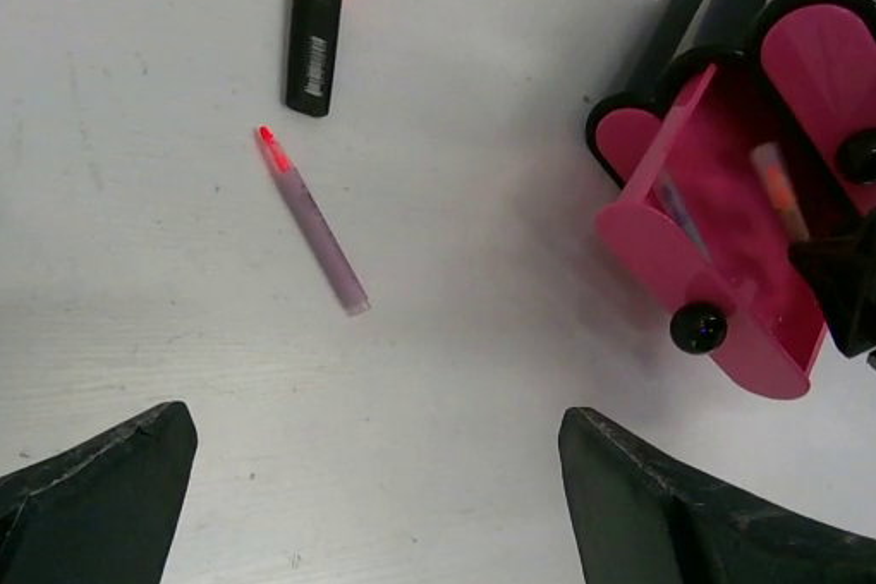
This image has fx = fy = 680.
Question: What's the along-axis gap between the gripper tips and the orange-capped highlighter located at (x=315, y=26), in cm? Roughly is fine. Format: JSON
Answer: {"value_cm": 27}

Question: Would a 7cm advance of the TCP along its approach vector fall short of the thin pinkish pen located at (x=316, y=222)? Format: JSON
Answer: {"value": true}

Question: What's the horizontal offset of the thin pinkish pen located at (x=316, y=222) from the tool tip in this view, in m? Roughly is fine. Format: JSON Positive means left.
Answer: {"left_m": 0.04}

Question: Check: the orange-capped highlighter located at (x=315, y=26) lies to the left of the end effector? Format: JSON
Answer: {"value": true}

